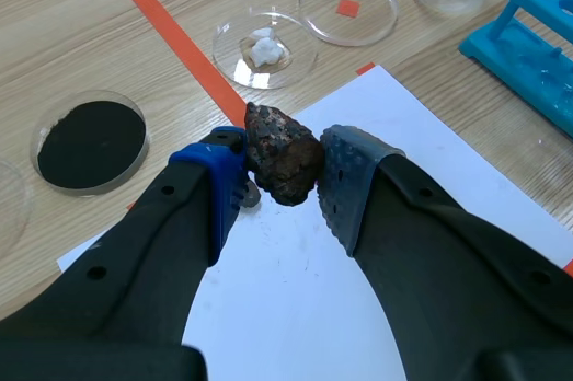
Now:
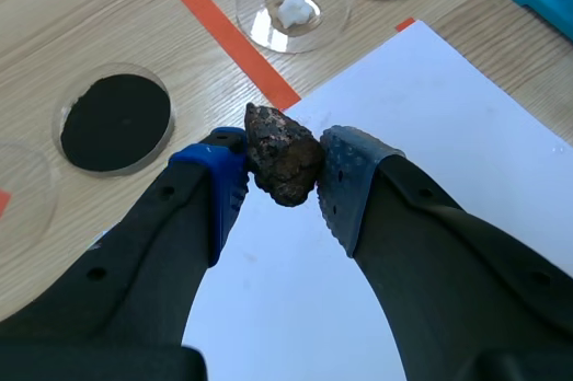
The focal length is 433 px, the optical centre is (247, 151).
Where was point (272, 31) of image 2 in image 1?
[246, 69]
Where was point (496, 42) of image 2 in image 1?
[447, 87]
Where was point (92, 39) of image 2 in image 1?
[76, 68]
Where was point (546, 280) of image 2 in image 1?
on the gripper
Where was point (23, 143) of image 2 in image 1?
[1, 161]
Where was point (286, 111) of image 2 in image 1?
hidden
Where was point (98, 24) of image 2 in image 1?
[82, 55]
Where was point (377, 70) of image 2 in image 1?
[339, 107]
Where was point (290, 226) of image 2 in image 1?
[253, 246]
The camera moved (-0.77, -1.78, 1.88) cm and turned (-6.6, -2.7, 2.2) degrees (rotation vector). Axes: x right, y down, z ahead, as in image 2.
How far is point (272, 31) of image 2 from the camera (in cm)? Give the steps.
In image 1: (246, 69)
Lens distortion: small
Without the rotation = (246, 69) rotated by (6.6, 2.7, -2.2) degrees = (262, 16)
Parallax in y = 16 - 31 = -15 px
Pixels from centre = 16 - 151 = -135 px
Depth = (focal length * move down - pixels from centre * move ahead) / parallax = (433 * (-1.78) - (-135) * 1.88) / (-15) = (-770.74 - (-253.8)) / (-15) = -516.94 / (-15) = 34.5 cm
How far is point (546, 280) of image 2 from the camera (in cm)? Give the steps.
In image 1: it moves with the camera, so can't triangulate
Depth by eye ≈ 7.2 cm
